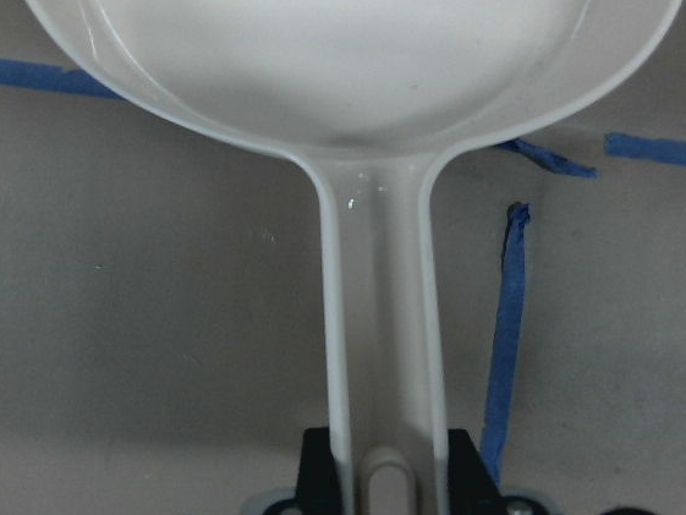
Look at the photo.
the spot at pixel x=387, y=383-to-spot at pixel x=121, y=197 depth gap	6.8 centimetres
sensor-to-spot at pixel x=23, y=256 distance	21.7 centimetres
the spot at pixel x=670, y=341 range from camera	22.9 centimetres
the spot at pixel x=221, y=416 → the spot at pixel x=387, y=383 length	9.7 centimetres
Euclidean the spot at pixel x=110, y=329–the spot at pixel x=23, y=256	4.3 centimetres
the spot at pixel x=221, y=416 distance from viewpoint	22.1 centimetres
lens-to-spot at pixel x=127, y=472 distance	22.0 centimetres
